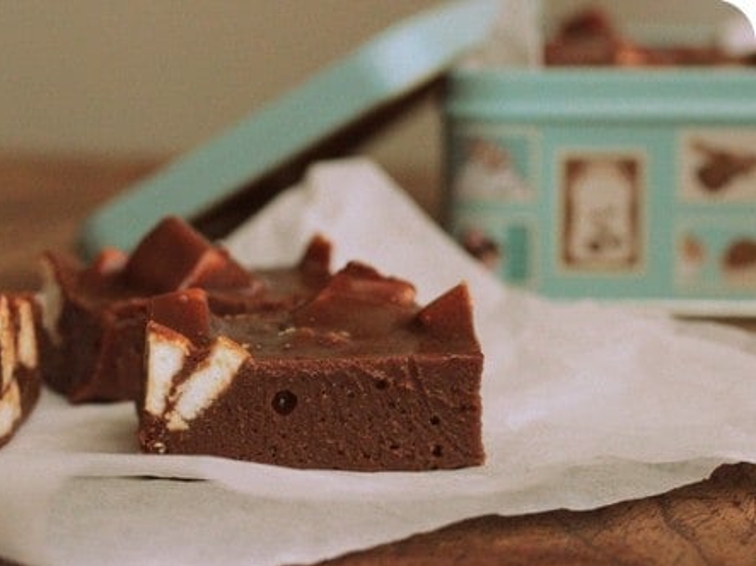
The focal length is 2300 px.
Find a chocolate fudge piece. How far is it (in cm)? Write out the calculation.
Location: (318, 379)
Opposite edges: (147, 379), (478, 379)
Size in the image = 478 − 147 = 331 px
Actual size ≈ 4.2 cm
Depth = focal length × actual size / size in the image = 2300 × 4.2 / 331 = 29.2 cm
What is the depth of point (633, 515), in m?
0.281
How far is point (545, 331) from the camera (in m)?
0.349
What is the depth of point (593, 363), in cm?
33.0
